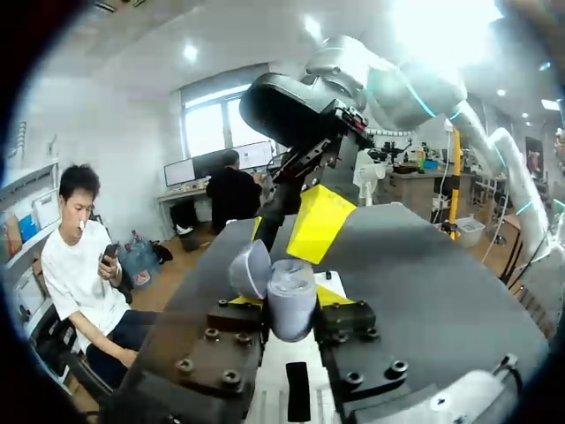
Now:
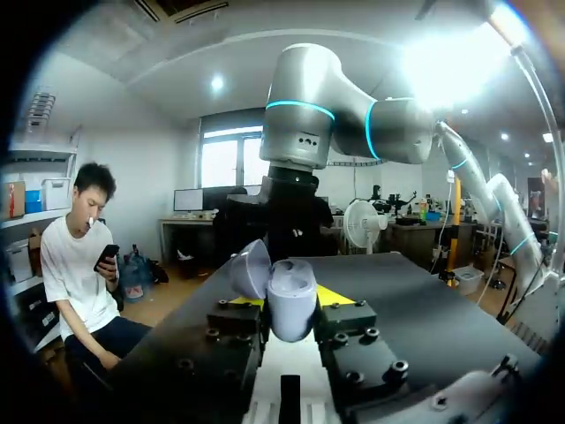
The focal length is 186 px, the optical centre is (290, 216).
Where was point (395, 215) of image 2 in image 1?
[392, 163]
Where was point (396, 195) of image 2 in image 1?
[392, 143]
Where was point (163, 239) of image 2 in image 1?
[161, 217]
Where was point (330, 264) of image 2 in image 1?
hidden
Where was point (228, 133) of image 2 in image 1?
[209, 99]
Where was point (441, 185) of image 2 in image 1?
[438, 133]
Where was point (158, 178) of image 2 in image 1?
[145, 159]
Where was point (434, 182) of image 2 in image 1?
[430, 130]
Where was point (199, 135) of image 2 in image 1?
[181, 107]
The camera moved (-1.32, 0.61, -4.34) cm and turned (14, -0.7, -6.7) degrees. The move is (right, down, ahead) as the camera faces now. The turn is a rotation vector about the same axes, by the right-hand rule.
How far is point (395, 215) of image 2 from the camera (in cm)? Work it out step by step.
In image 1: (392, 163)
Lens distortion: too large to triangulate
Depth by eye ≈ 172.8 cm
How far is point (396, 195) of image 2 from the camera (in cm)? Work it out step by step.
In image 1: (392, 143)
Lens distortion: too large to triangulate
Depth by eye ≈ 167.6 cm
